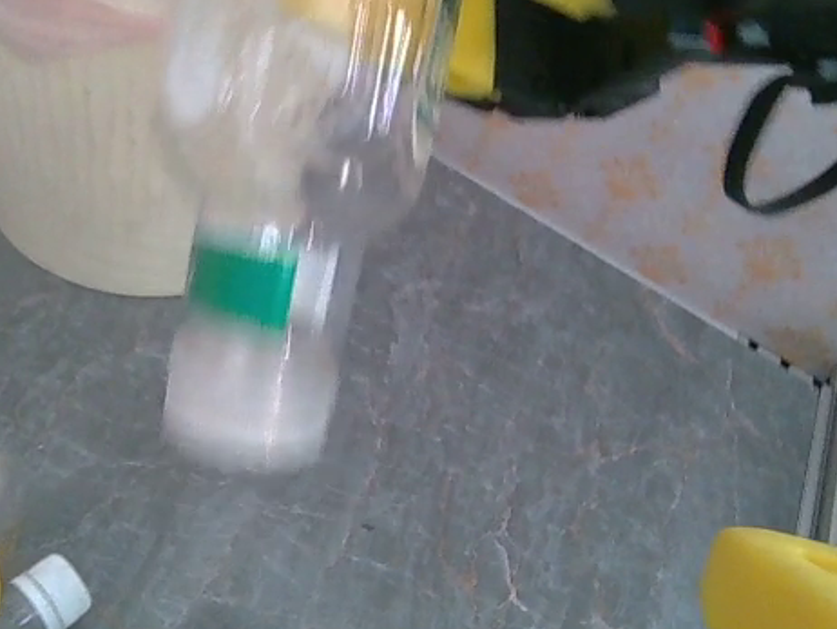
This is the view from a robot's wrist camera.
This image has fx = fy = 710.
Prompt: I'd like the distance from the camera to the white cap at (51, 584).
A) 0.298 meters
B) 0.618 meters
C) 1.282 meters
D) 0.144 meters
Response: A

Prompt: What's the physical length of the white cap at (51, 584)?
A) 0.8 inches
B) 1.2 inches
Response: B

